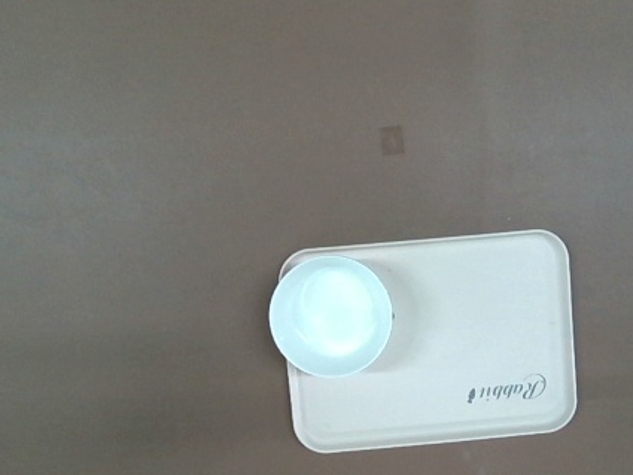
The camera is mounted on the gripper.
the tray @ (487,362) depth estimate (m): 0.597
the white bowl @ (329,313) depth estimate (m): 0.592
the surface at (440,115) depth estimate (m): 0.601
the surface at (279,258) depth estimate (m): 0.615
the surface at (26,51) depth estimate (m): 0.634
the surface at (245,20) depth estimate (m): 0.616
